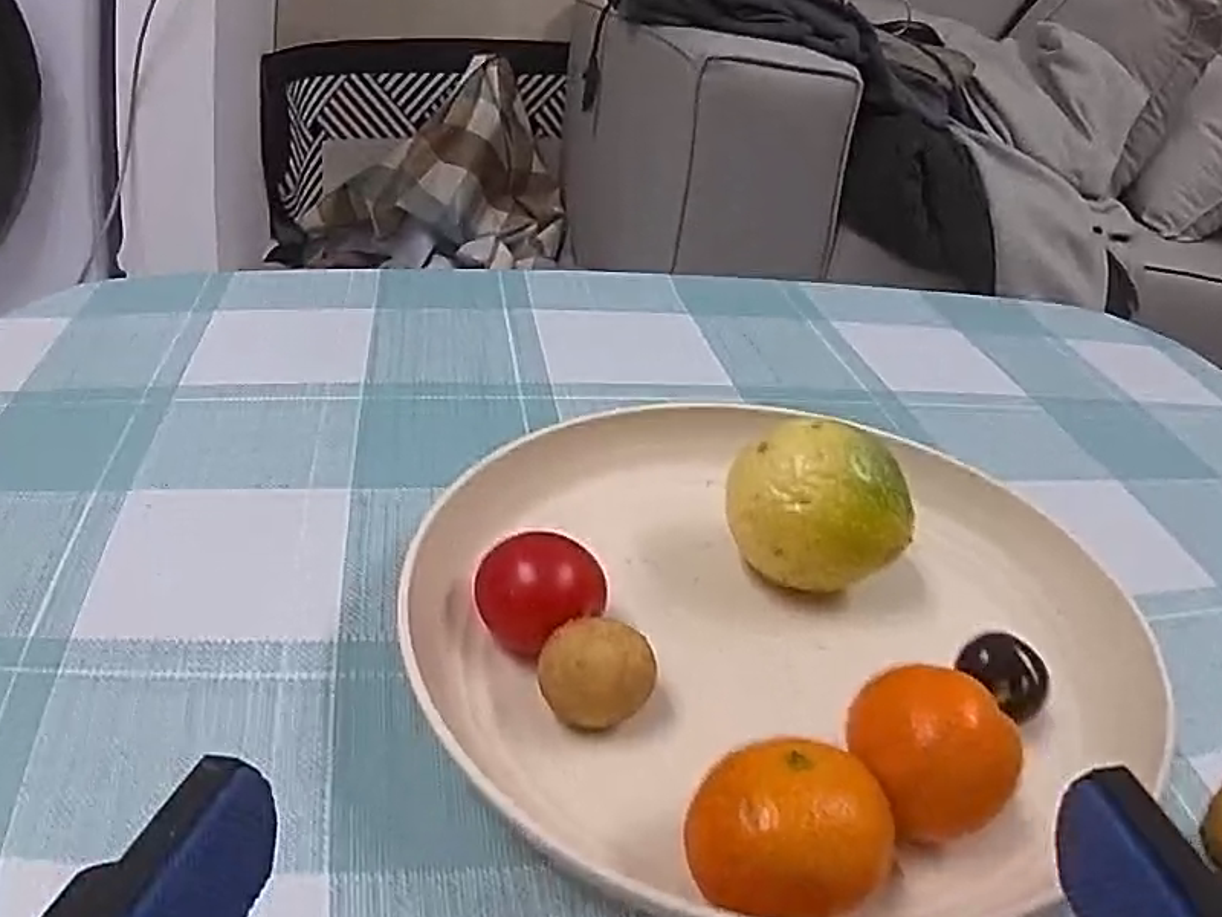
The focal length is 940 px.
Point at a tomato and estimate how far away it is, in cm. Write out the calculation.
Position in the image: (539, 580)
Opposite edges: (483, 622), (588, 552)
Size in the image = √((588 − 483)² + (622 − 552)²) = 126 px
Physical size ≈ 3.1 cm
Distance = focal length × physical size / size in the image = 940 × 3.1 / 126 = 23.1 cm
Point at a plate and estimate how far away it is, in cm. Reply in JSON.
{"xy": [752, 664], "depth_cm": 24.2}
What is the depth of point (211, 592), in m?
0.241
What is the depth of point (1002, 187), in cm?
104.8
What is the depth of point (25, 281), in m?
0.966
